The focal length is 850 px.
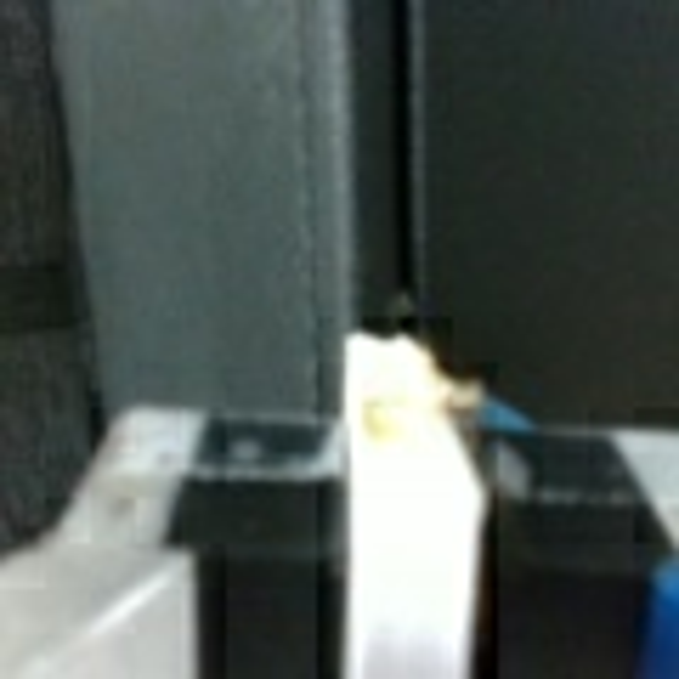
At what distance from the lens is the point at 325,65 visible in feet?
0.21

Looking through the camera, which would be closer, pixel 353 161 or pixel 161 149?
pixel 353 161

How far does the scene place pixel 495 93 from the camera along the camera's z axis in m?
0.07

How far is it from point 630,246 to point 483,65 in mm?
22

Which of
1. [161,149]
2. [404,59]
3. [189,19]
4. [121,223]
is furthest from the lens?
[121,223]

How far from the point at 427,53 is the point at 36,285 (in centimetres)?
32.0

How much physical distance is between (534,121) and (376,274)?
18mm

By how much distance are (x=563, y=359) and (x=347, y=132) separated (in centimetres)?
2.9

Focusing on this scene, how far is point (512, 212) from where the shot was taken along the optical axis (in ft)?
0.23

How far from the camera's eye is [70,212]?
0.35 meters

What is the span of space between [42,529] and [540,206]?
36.9 centimetres

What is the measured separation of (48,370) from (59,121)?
0.10 m

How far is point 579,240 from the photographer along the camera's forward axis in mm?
75

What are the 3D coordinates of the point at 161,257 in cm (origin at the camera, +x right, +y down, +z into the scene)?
(-3.0, -1.6, 12.5)

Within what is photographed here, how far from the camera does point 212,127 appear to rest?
0.09m

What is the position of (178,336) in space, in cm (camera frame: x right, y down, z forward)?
(-2.7, -0.4, 12.2)

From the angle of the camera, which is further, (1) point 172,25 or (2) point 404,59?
(1) point 172,25

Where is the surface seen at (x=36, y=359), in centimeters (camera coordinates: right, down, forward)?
(-13.9, -0.3, 36.3)

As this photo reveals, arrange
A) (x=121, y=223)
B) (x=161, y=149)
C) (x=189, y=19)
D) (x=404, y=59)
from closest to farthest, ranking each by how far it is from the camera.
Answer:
(x=404, y=59), (x=189, y=19), (x=161, y=149), (x=121, y=223)

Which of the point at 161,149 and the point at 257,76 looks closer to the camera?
the point at 257,76

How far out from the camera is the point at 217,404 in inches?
4.21

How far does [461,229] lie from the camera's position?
0.227 ft

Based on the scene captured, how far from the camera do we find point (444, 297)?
0.230 feet
